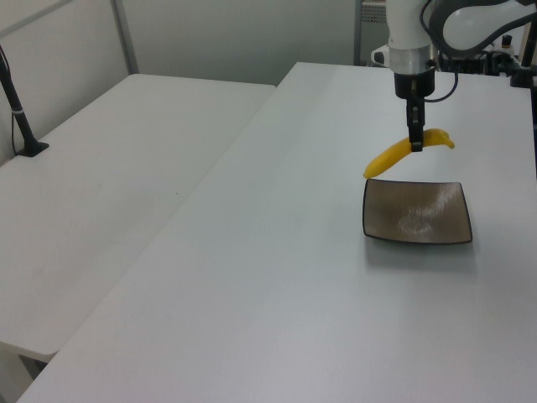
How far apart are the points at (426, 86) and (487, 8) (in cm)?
20.8
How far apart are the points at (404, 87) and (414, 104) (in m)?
0.04
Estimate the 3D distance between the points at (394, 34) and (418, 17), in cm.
5.3
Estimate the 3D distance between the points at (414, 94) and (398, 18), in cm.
14.9
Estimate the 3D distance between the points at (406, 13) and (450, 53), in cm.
11.3
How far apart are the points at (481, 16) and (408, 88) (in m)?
0.21
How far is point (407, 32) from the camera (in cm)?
90.7
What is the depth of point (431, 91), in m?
0.98
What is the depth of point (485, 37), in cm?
79.9
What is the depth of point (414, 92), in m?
0.97
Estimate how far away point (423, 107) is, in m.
1.01
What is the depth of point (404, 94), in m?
0.98
